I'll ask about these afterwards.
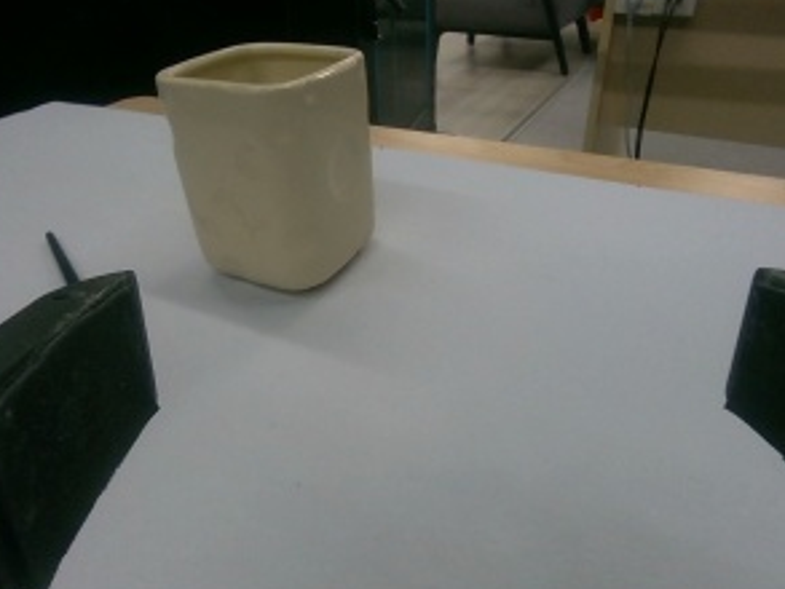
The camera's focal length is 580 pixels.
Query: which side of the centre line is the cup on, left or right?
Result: left
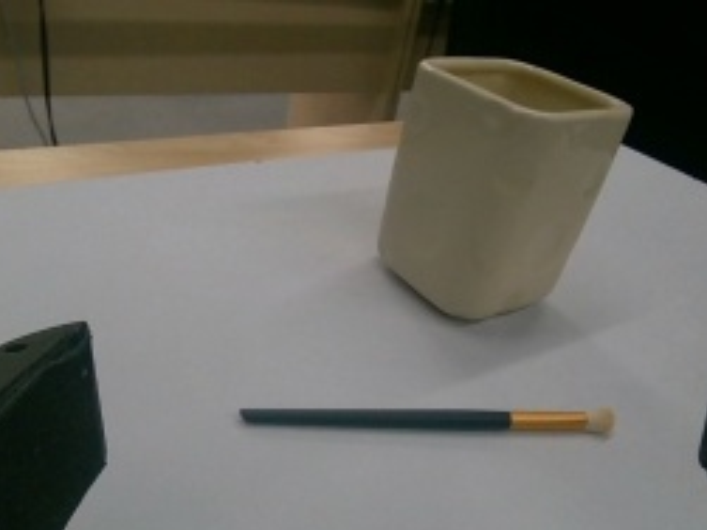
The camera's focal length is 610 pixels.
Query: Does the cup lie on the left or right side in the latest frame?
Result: right
